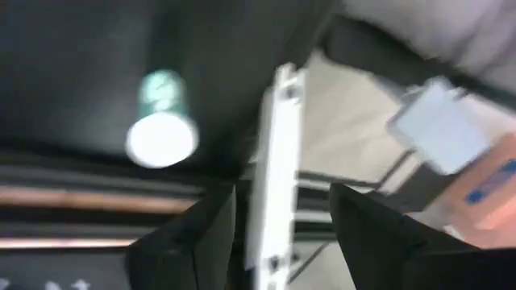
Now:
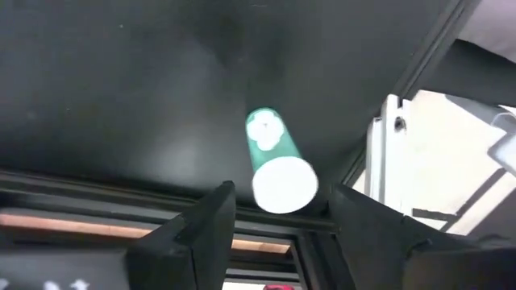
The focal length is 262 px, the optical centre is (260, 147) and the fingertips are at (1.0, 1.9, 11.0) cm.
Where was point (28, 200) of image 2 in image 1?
out of view
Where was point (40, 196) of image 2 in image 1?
out of view
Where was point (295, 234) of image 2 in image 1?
[202, 192]
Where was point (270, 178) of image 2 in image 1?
[148, 131]
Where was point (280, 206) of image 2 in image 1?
[159, 159]
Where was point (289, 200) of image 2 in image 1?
[167, 153]
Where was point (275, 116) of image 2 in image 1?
[171, 79]
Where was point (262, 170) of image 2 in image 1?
[140, 124]
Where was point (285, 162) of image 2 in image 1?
[160, 118]
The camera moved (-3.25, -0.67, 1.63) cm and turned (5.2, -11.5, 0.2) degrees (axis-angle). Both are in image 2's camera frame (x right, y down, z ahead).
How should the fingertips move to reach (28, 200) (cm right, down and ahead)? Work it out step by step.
Same point in image 1: out of view, so can't triangulate
Estimated depth ≈ 15.7 cm
Right of the camera ≈ -14.1 cm
Down from the camera ≈ 3.3 cm
From the fingertips = (right, down, depth) - fingertips = (-14.1, 3.3, 15.7) - (1.0, 1.9, 11.0) = (-15.1, 1.4, 4.7) cm
Would the fingertips close on that exact spot? no
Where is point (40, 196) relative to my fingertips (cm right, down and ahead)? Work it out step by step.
Same point in image 1: out of view, so can't triangulate
Estimated depth ≈ 15.5 cm
Right of the camera ≈ -13.2 cm
Down from the camera ≈ 3.0 cm
From the fingertips = (right, down, depth) - fingertips = (-13.2, 3.0, 15.5) - (1.0, 1.9, 11.0) = (-14.2, 1.1, 4.5) cm
Would the fingertips close on that exact spot? no
